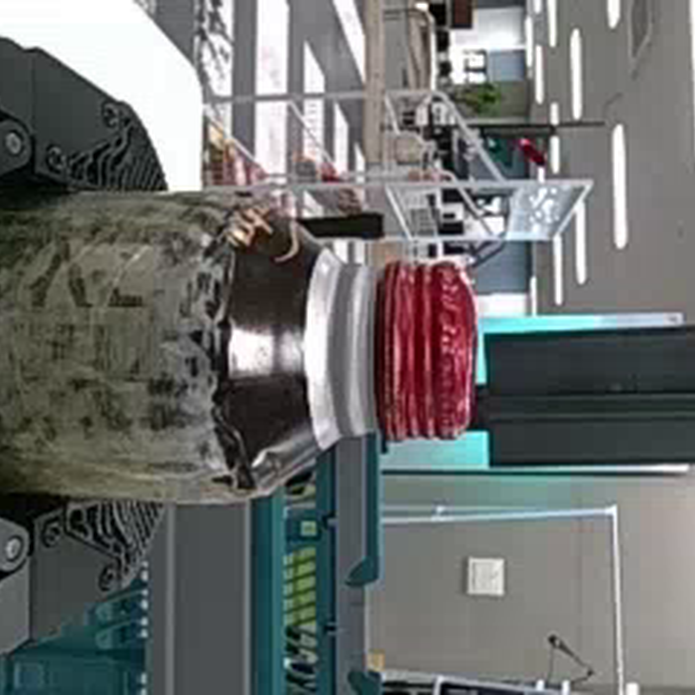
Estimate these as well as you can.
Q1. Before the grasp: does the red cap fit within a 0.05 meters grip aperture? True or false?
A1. true

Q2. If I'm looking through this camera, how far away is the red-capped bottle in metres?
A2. 0.116 meters

